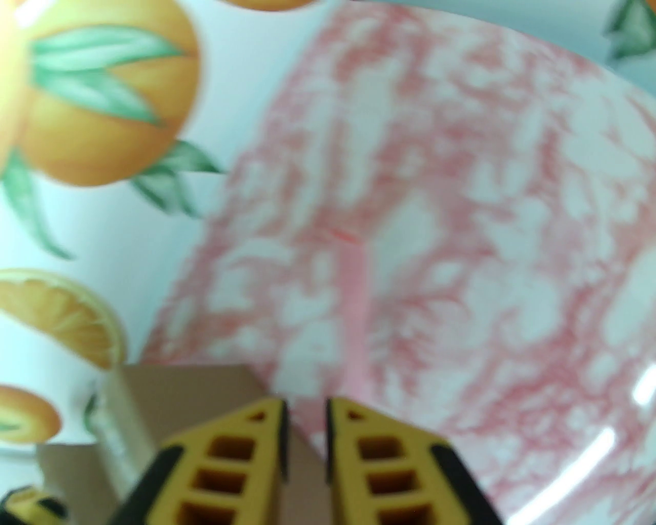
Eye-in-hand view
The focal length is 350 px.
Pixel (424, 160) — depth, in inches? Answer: roughly 11.3 in
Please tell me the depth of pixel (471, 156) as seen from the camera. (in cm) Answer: roughly 26.0 cm
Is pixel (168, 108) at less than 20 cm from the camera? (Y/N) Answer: N
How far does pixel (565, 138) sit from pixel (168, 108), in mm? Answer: roughly 438 mm
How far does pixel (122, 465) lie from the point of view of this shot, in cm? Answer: roughly 21.3 cm
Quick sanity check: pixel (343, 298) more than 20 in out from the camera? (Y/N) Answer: N
